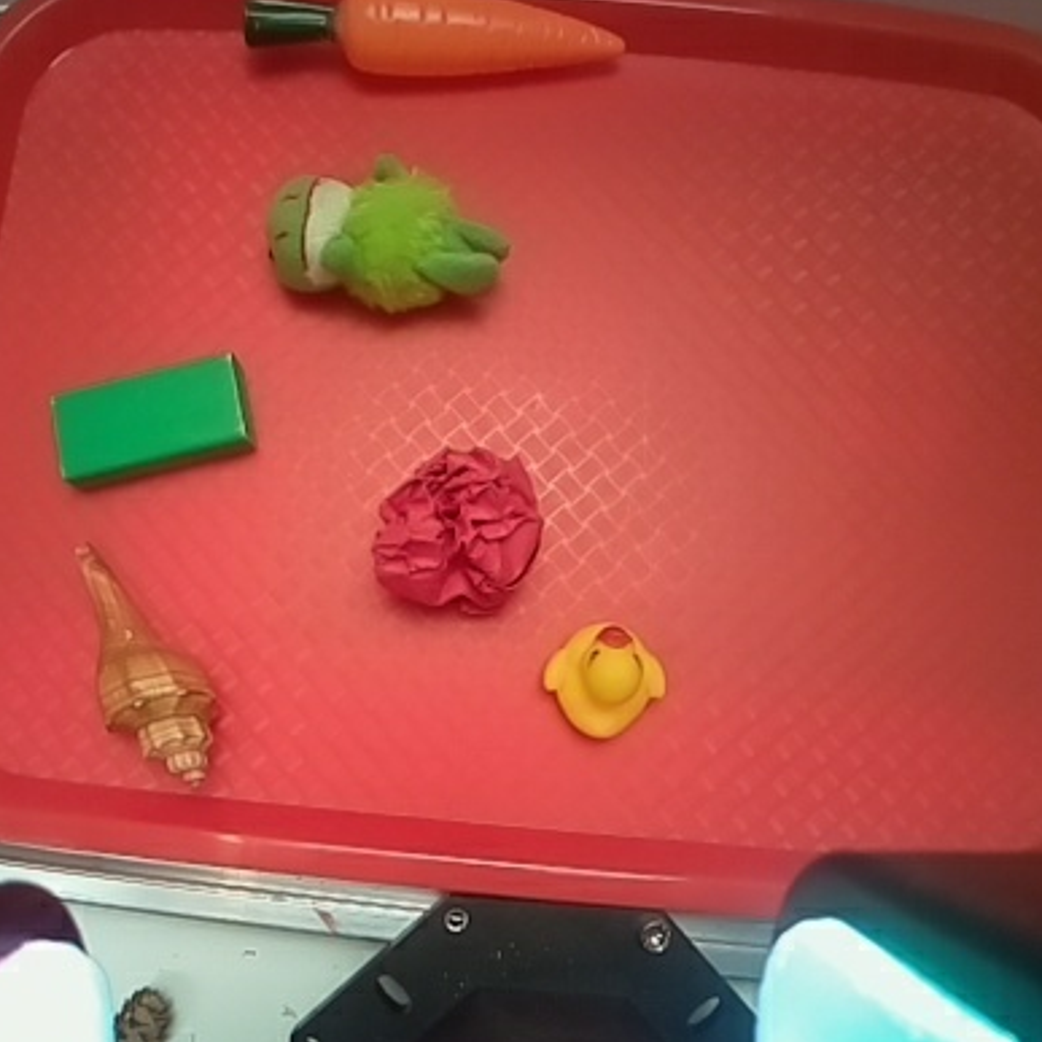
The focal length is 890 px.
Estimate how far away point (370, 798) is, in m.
0.288
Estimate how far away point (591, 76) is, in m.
0.310
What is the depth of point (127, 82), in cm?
31.6
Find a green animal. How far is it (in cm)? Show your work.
Pixel: (386, 240)
Endpoints: (272, 263), (460, 218)
Size in pixels = sqrt((460 - 272)^2 + (263 - 218)^2) = 193 px
Real size: about 6.3 cm
Distance from the camera = focal length * real size / size in pixels = 890 * 6.3 / 193 = 29.1 cm
